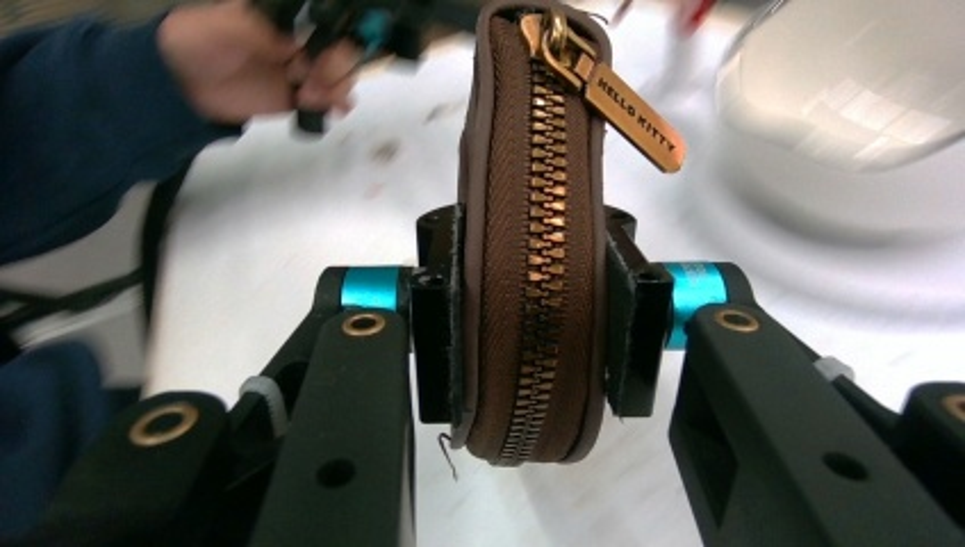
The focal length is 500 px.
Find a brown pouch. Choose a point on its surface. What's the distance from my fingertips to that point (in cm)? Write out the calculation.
Where the fingertips would meet: pixel (520, 301), depth ≈ 11.2 cm
Brown pouch: pixel (531, 183), depth ≈ 9.0 cm
Forward = object depth - fingertip depth = 9.0 - 11.2 = -2.2 cm
Right of the fingertips ≈ 0.0 cm
Down from the fingertips ≈ -2.3 cm
Total distance = √(forward² + right² + down²) = √((-2.2)² + 0.0² + (-2.3)²) = 3.2 cm
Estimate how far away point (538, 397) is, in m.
0.094
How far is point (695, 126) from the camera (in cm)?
32.5
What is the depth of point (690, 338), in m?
0.079
